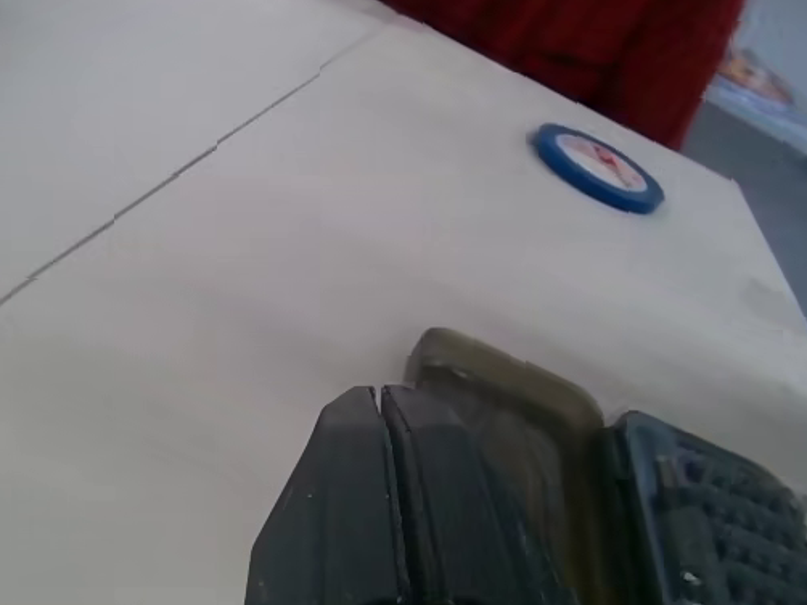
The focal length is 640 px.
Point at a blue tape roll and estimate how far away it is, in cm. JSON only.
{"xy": [579, 158], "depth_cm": 48.9}
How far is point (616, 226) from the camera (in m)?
0.435
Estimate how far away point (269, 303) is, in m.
0.235
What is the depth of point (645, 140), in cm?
66.2
